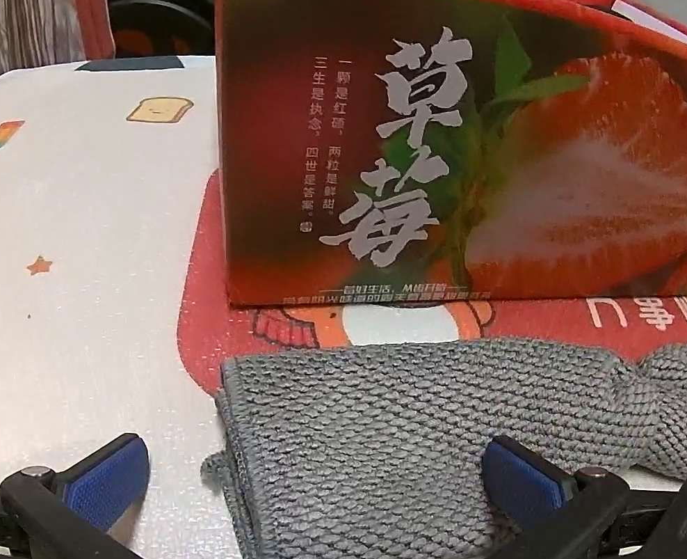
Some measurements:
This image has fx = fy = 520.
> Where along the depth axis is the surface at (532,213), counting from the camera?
0.190 metres
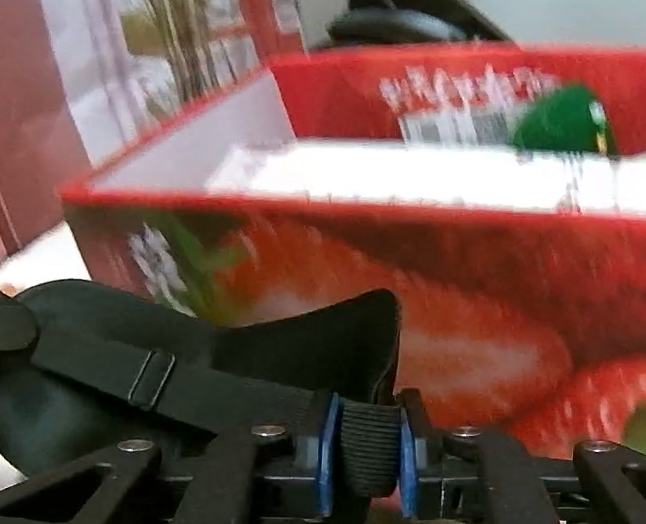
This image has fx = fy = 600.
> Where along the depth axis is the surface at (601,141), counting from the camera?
0.319 metres
